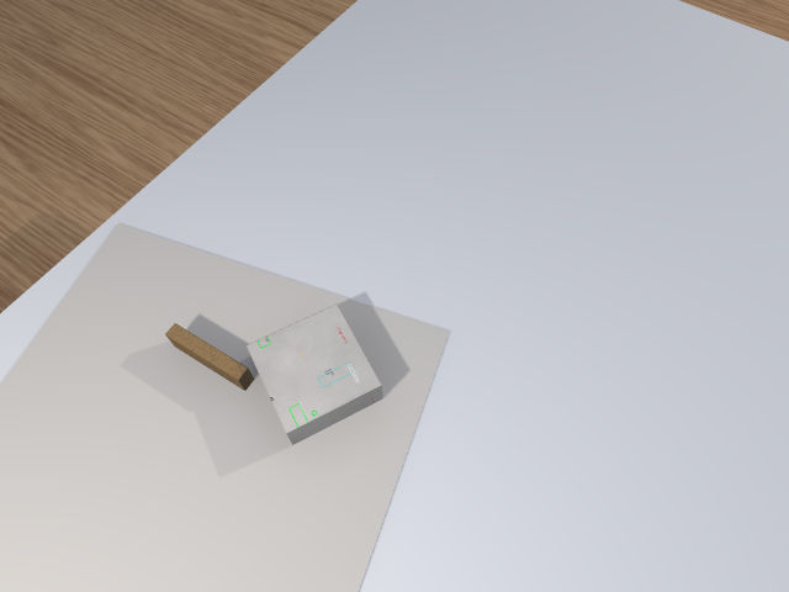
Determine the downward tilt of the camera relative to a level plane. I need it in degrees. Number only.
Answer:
61
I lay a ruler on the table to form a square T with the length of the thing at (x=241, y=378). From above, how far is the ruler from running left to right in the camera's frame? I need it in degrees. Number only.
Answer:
59
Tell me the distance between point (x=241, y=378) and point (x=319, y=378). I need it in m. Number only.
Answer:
0.062
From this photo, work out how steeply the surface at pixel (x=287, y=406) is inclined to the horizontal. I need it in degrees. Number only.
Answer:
0
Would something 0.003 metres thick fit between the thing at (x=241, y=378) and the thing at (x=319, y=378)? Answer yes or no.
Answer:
Yes
